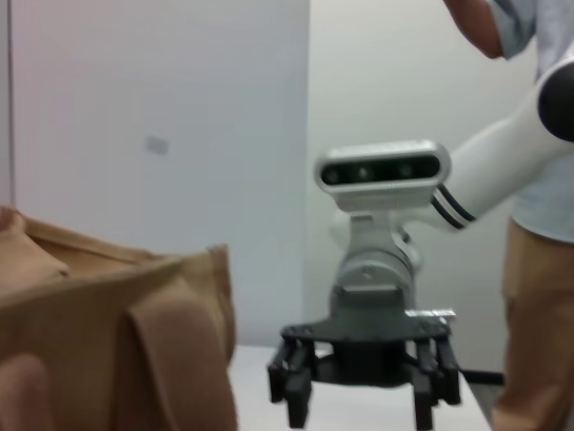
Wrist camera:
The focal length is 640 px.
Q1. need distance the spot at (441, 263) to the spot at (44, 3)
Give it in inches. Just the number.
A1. 68.3

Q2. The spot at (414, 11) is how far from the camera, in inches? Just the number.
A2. 86.1

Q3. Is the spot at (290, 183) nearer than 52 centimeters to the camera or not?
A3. no

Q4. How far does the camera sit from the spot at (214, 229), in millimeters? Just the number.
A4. 819

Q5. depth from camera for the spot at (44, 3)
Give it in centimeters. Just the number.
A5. 78.8

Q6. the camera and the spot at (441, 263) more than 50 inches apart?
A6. yes

